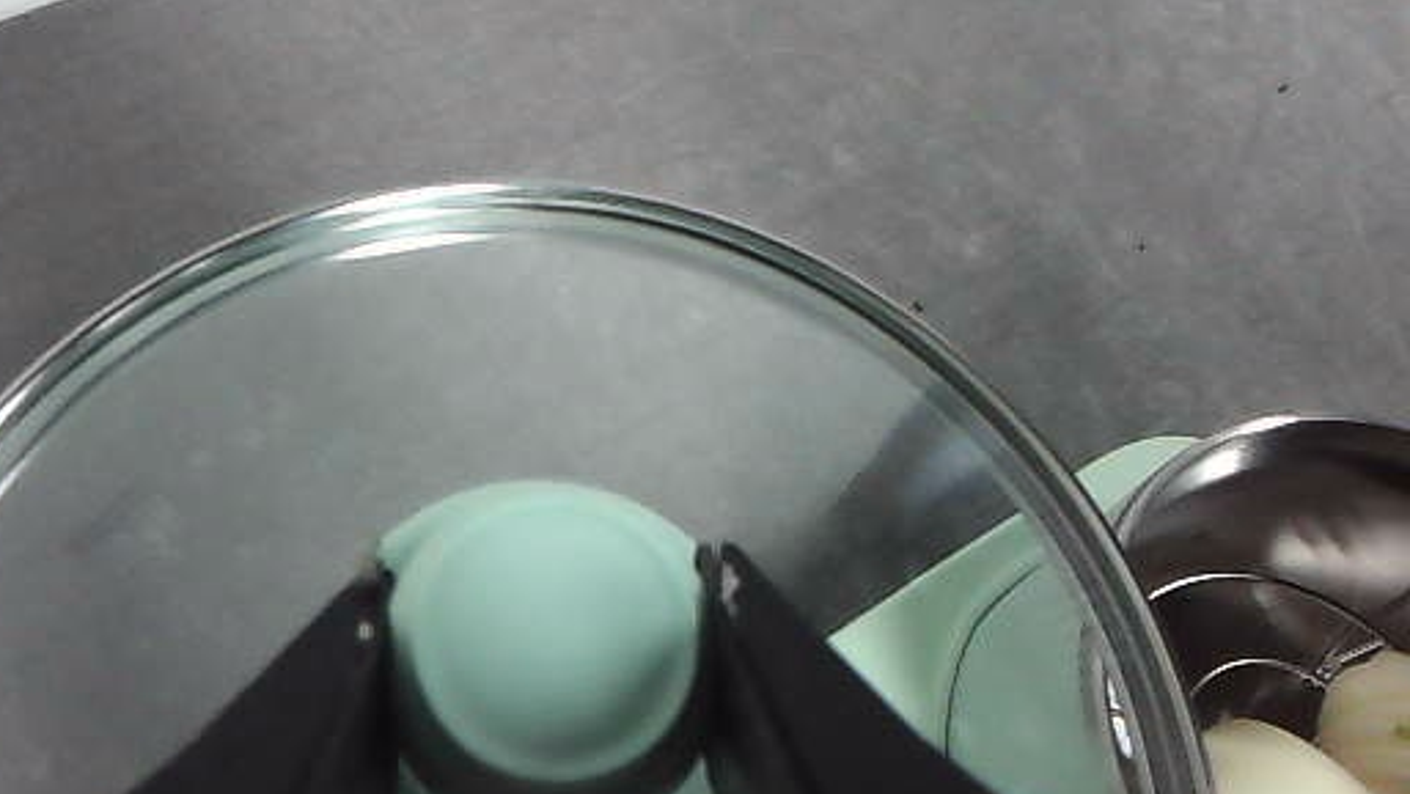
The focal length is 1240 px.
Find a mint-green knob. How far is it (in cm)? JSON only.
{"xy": [545, 600], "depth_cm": 10.8}
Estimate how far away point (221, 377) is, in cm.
17.3
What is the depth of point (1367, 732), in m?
0.32
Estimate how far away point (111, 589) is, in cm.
16.5
